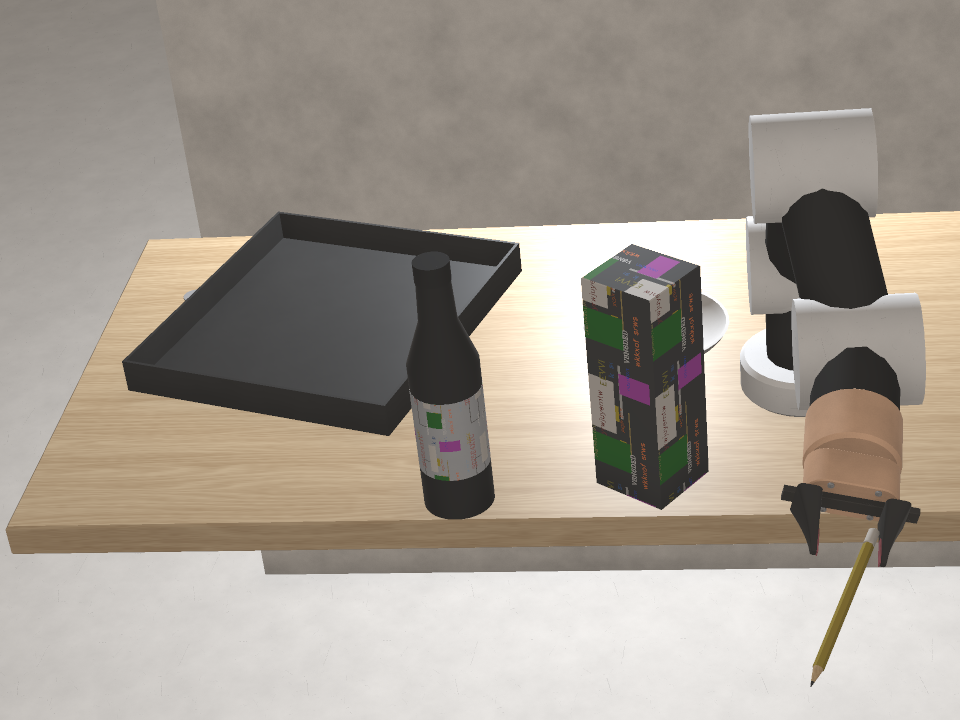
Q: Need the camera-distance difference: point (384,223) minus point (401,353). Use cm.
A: 47
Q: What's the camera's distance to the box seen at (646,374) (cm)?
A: 159
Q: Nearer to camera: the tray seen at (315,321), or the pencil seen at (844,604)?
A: pencil
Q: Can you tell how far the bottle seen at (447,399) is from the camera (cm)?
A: 161
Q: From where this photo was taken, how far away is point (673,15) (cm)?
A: 219
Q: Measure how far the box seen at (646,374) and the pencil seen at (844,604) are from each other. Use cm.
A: 30
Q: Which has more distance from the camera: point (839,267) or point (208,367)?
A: point (208,367)
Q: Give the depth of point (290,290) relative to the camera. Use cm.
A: 202
